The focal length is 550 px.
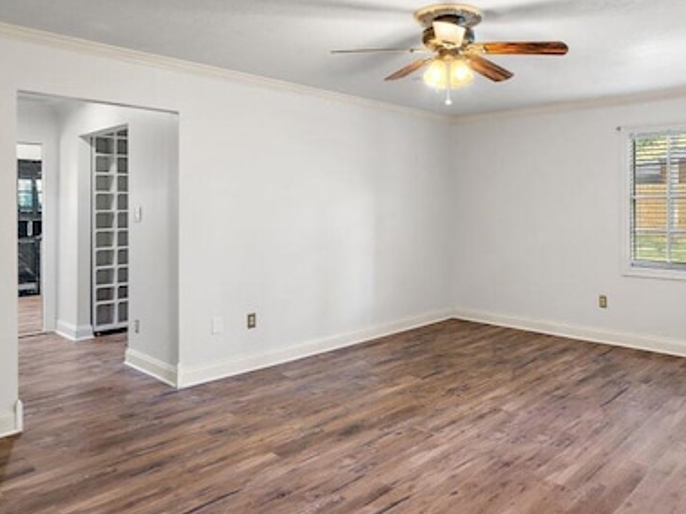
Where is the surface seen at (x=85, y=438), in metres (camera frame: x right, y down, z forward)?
(-1.47, 1.05, 3.61)

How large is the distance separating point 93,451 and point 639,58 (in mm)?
4307

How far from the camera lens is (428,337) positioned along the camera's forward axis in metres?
5.73

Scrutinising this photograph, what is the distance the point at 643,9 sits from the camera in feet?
8.89

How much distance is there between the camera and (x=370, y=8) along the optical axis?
2.90m

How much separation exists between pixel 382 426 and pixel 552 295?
2.95 m

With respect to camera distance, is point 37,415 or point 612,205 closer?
point 37,415

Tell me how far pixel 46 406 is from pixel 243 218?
186 cm

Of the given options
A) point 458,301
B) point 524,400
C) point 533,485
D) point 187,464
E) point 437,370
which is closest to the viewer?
point 533,485

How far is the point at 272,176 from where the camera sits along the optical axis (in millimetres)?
4876

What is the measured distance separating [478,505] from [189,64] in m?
3.57

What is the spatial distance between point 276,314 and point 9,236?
203 cm

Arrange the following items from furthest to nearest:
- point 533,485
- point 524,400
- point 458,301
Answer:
point 458,301 → point 524,400 → point 533,485

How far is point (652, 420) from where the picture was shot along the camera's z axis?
131 inches

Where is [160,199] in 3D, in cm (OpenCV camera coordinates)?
(-144, -48, 471)

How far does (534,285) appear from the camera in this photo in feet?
19.0

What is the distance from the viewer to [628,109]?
4.88 meters

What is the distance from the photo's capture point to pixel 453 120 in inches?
251

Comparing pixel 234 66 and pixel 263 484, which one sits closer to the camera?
pixel 263 484

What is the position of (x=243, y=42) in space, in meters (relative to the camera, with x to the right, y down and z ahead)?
(-0.64, -1.43, 3.68)

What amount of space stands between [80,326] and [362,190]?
10.8 feet

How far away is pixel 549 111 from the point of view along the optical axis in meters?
5.47

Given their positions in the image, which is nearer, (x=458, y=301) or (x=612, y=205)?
(x=612, y=205)
